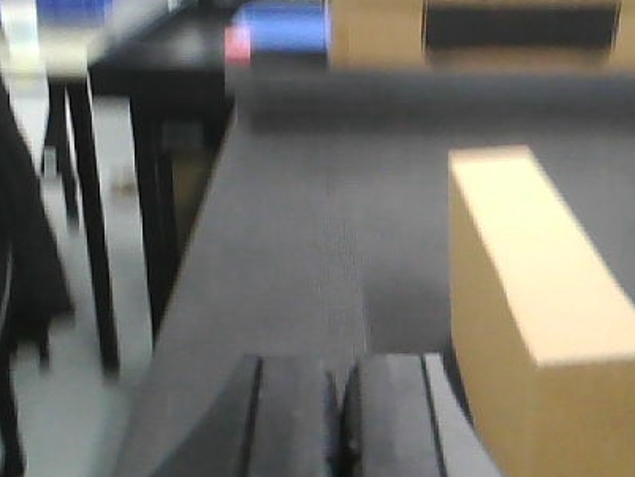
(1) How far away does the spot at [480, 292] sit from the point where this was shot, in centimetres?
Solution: 44.3
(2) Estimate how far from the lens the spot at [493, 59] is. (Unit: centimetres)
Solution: 101.8
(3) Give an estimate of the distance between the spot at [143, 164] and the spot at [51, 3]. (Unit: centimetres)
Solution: 43.4
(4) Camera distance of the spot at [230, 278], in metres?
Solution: 0.675
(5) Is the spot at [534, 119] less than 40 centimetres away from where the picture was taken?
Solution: No.
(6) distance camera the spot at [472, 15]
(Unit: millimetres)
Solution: 987
